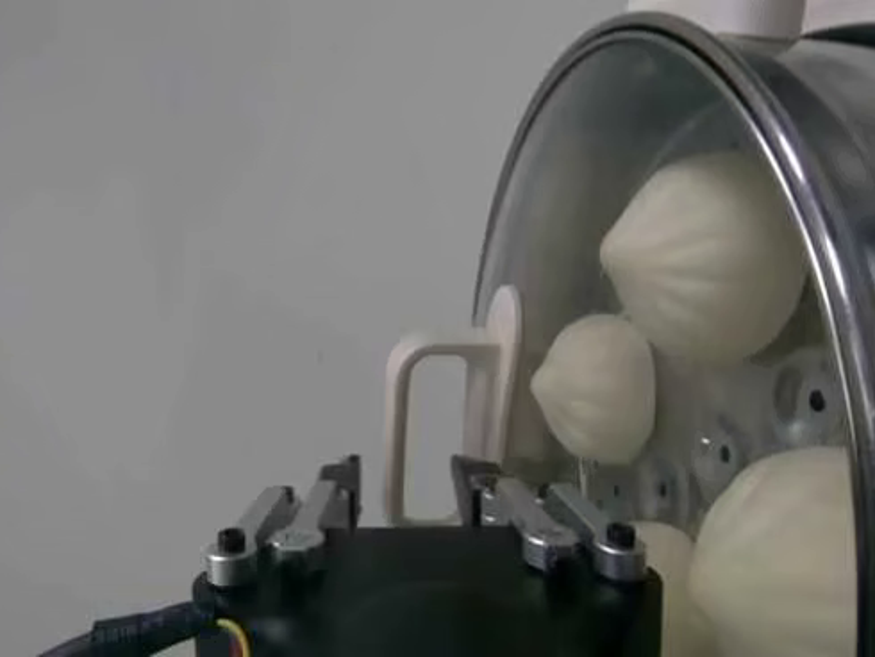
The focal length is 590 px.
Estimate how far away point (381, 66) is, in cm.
51.3
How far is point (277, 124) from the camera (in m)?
0.519
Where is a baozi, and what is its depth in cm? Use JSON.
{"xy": [702, 250], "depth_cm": 20.0}
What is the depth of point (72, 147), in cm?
52.9
